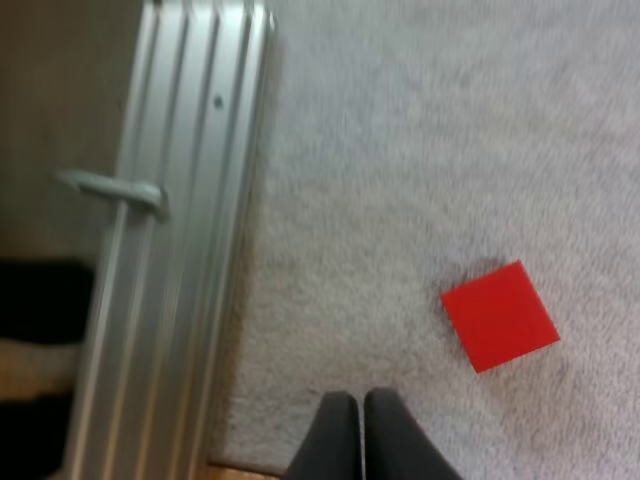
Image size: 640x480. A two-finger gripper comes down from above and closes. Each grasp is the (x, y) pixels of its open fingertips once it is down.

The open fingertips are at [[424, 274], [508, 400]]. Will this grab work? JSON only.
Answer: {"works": true}

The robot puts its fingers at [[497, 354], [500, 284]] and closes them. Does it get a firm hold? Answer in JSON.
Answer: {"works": false, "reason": "too_narrow"}

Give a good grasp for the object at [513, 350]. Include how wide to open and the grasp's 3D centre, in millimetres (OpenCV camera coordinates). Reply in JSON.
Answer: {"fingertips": [[438, 344], [557, 293]], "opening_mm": 62, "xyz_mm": [81, 34, 301]}

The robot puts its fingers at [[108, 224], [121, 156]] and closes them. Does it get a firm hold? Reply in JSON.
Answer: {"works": true}

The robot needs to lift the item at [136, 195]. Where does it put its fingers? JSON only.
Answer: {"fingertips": [[114, 218], [129, 163]]}

